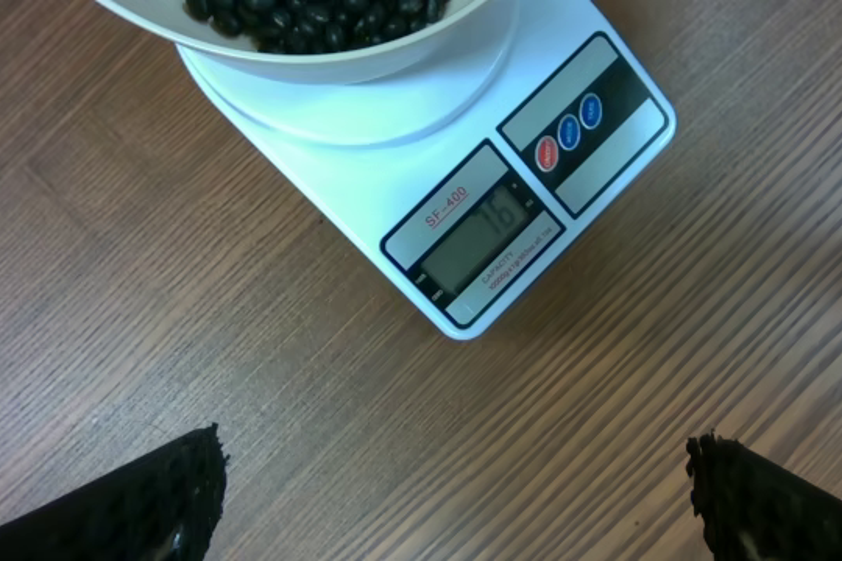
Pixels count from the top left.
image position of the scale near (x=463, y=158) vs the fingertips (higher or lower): Higher.
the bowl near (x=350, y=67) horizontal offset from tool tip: Left: 33 millimeters.
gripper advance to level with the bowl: 82 millimeters.
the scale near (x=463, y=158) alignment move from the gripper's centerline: Left: 3 millimeters, up: 24 millimeters.
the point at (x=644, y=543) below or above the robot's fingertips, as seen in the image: Below.
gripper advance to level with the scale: 151 millimeters.
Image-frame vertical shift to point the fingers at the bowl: Up.
